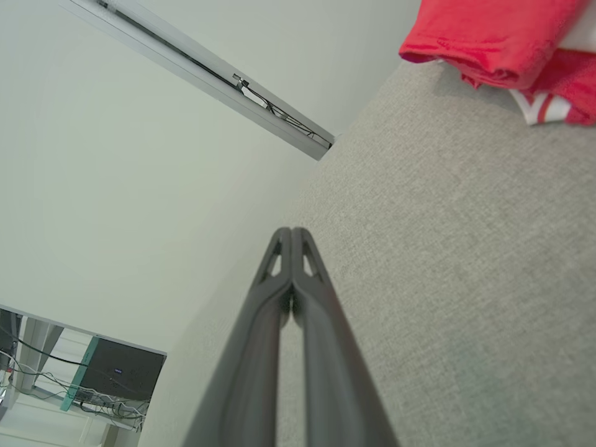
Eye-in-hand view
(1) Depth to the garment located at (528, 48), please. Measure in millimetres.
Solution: 126 mm
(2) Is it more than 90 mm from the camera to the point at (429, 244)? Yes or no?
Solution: Yes
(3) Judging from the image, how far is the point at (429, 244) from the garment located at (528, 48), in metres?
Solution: 0.105 m
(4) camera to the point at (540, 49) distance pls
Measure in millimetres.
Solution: 124 mm
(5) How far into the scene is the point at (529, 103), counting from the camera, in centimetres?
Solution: 16.1 cm
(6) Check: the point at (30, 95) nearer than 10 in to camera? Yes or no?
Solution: No
